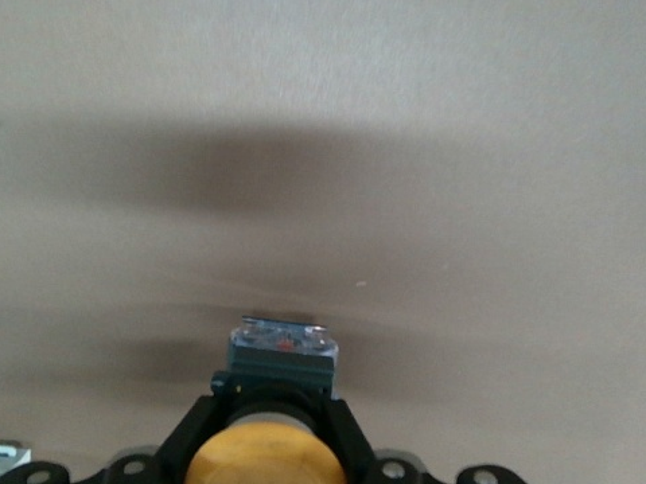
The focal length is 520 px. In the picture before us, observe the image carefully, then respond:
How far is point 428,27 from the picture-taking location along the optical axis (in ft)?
0.613

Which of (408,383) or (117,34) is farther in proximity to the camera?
(408,383)

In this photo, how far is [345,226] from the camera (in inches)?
7.95

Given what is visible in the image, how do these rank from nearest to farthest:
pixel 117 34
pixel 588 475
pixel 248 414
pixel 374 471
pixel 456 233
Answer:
pixel 374 471 < pixel 248 414 < pixel 117 34 < pixel 456 233 < pixel 588 475

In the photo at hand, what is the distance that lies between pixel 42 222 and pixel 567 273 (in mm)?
207

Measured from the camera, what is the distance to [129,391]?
212mm

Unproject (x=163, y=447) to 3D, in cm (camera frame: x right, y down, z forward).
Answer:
(-4.0, 5.1, 12.9)

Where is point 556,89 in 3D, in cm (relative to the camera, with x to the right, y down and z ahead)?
(8.7, -5.7, 19.4)

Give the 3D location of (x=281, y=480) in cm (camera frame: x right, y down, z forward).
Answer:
(-1.0, 5.7, 12.5)

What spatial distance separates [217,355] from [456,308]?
0.325 ft

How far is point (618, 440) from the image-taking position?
23.1 centimetres

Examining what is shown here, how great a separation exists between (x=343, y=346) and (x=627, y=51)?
15.5 centimetres

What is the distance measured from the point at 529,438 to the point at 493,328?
0.056m

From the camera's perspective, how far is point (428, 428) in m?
0.224

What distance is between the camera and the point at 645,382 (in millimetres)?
225

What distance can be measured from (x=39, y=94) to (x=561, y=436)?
0.253 meters

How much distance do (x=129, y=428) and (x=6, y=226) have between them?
0.314ft

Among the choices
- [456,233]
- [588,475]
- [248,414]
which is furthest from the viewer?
[588,475]

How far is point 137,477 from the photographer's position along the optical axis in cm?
11.0

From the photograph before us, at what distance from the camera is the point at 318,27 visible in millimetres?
185

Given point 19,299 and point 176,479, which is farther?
point 19,299

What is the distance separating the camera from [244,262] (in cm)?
20.3

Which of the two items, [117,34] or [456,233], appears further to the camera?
[456,233]
